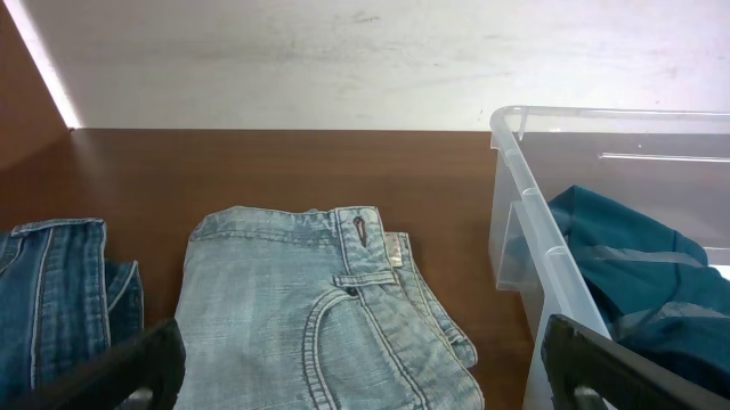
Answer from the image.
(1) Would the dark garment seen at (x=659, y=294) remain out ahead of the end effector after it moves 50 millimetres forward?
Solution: Yes.
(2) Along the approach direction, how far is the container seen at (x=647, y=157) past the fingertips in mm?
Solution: 235 millimetres more.
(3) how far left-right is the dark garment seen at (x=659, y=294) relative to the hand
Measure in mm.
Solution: Maybe 180 millimetres to the right.
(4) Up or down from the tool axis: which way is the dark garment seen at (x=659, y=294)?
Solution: Move the gripper down.
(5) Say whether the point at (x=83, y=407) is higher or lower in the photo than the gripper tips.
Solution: The point at (x=83, y=407) is lower in the photo.
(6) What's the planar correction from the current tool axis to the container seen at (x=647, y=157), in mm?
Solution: The gripper should go 245 millimetres to the right and 30 millimetres down.
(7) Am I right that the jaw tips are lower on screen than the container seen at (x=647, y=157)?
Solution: Yes.
